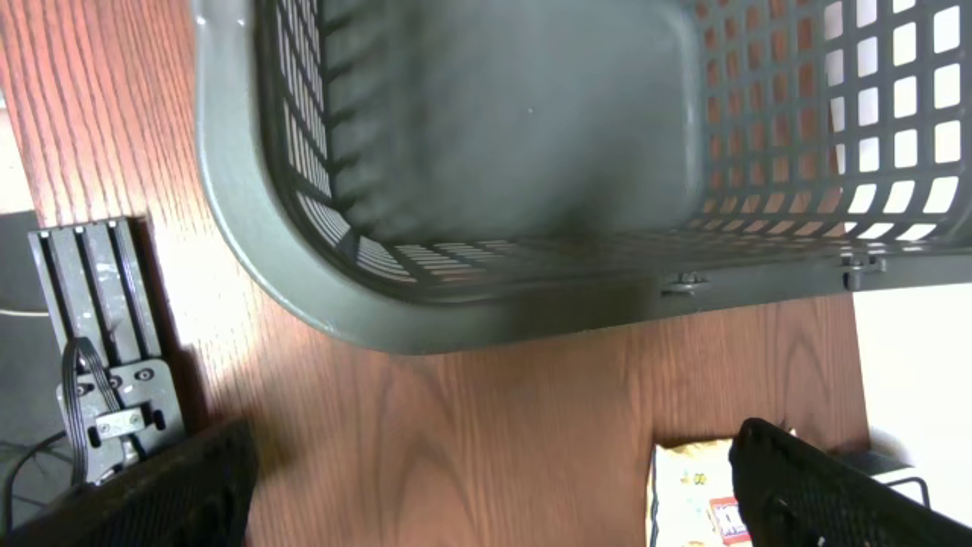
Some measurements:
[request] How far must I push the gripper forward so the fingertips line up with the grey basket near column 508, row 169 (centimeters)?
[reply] 35.8
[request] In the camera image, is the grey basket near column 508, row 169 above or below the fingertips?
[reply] above
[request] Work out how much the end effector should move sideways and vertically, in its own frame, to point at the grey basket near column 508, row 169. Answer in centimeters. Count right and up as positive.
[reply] (1.6, -3.5)
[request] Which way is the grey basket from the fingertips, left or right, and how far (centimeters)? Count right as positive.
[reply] 1.6
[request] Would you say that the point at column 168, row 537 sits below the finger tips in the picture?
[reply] yes
